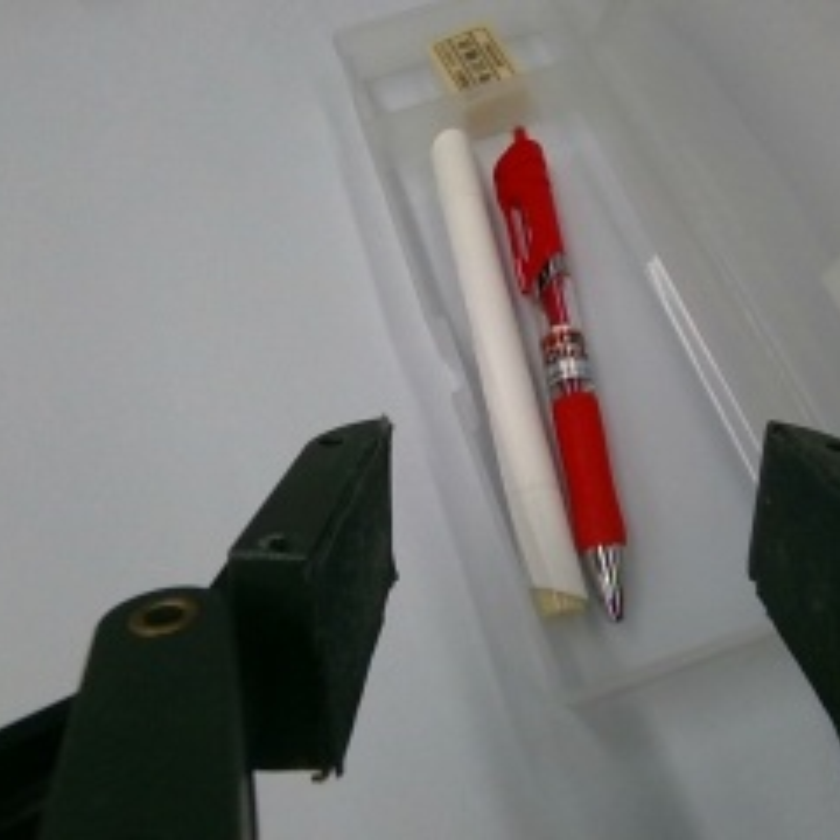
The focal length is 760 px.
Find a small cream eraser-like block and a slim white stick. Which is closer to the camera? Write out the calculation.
Small cream eraser-like block: pixel (477, 57), depth ~ 23.6 cm
Slim white stick: pixel (495, 369), depth ~ 19.8 cm
Comparison: 19.8 < 23.6
Closer: slim white stick
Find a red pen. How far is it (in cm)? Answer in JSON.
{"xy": [565, 369], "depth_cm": 19.1}
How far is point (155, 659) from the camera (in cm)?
6.1
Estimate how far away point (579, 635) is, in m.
0.17
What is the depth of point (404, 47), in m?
0.26
